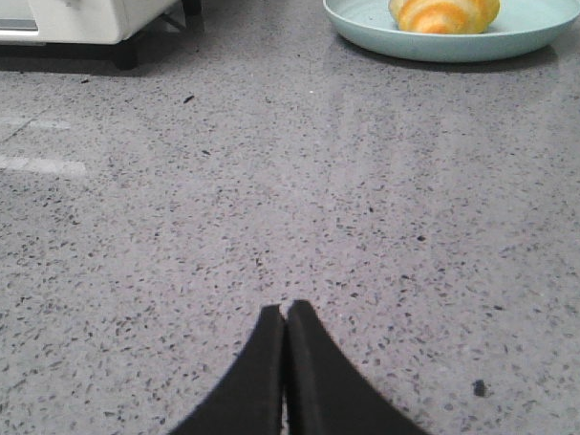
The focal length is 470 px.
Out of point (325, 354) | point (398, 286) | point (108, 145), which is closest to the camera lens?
point (325, 354)

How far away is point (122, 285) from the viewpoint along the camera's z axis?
185 millimetres

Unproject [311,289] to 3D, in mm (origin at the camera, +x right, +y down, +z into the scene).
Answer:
(8, 27, 180)

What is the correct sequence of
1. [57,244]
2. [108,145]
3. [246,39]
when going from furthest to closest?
1. [246,39]
2. [108,145]
3. [57,244]

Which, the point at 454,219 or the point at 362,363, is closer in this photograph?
the point at 362,363

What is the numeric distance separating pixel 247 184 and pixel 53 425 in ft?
0.43

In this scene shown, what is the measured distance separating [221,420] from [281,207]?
15.5 centimetres

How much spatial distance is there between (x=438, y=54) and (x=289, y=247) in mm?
205

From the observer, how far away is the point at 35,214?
0.727 ft

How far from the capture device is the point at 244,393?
76 millimetres

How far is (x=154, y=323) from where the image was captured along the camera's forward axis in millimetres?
170

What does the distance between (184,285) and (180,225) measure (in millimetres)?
38

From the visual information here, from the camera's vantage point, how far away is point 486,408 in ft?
0.46

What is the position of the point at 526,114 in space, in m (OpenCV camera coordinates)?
(0.141, -0.061, 0.280)

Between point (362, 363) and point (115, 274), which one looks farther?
point (115, 274)

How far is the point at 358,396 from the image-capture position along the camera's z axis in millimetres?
74

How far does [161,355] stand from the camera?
15.9 cm

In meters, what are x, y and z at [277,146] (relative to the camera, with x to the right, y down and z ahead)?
(-0.007, -0.040, 0.263)

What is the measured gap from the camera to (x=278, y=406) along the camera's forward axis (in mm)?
73

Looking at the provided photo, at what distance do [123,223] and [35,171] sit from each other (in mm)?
75

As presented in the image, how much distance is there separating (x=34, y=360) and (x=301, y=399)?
122mm

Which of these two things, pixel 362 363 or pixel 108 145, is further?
pixel 108 145

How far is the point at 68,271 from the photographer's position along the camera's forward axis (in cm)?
19.1
